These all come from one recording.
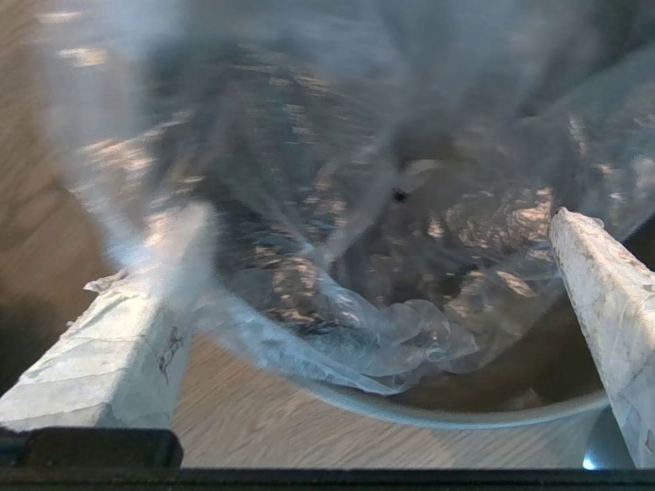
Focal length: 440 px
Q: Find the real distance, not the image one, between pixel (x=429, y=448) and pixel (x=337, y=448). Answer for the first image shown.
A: I'd say 9.8 cm.
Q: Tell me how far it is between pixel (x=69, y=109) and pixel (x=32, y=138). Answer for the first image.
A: My estimate is 4.9 cm.
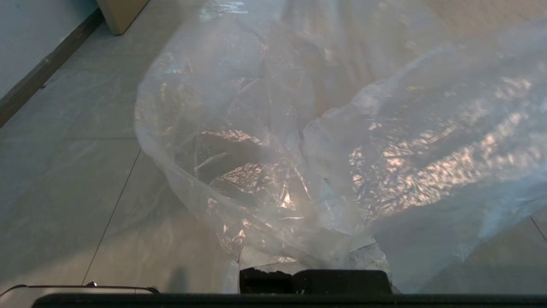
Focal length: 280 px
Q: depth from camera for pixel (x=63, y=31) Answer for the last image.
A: I'd say 141.6 cm.
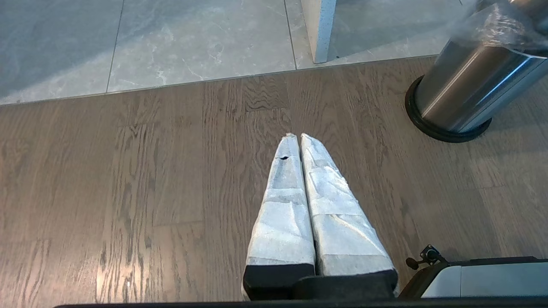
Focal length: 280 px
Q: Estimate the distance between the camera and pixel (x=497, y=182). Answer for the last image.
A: About 70.2 cm.
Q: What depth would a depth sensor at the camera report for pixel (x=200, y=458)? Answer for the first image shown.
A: Estimated at 47.9 cm.
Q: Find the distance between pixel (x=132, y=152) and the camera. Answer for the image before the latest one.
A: It's roughly 97.8 cm from the lens.
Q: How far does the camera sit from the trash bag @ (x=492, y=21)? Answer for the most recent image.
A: Maybe 48.4 cm.
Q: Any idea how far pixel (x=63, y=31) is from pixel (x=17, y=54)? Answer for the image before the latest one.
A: Close to 32.5 cm.
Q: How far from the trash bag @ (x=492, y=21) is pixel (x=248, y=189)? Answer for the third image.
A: Straight line: 60.5 cm.
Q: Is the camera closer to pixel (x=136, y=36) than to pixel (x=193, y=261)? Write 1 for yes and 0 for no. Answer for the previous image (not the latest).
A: 0
